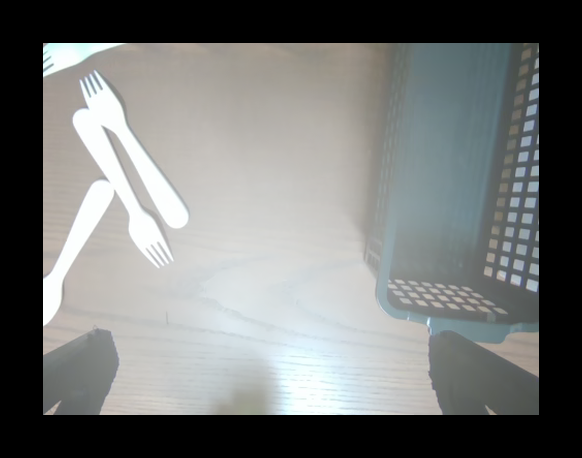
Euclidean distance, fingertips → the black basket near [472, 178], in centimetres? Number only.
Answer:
29.4
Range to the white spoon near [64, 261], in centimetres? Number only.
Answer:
31.9
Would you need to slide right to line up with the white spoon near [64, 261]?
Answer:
No.
